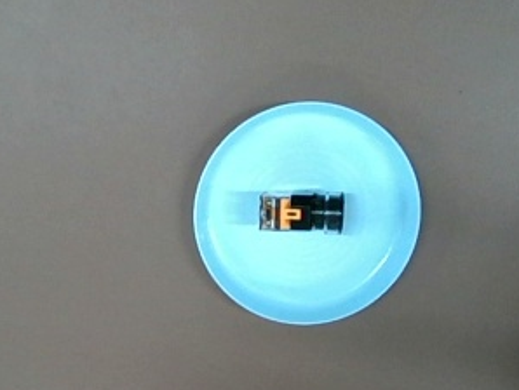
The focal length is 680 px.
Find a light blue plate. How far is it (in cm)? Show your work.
Pixel: (305, 275)
Endpoints: (194, 214), (420, 214)
Apparent size = 420 - 194 = 226 px
Actual size ~ 18.5 cm
Distance = focal length * actual size / apparent size = 680 * 18.5 / 226 = 55.7 cm
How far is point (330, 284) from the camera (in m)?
0.580
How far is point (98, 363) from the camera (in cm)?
62.1
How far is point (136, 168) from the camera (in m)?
0.577
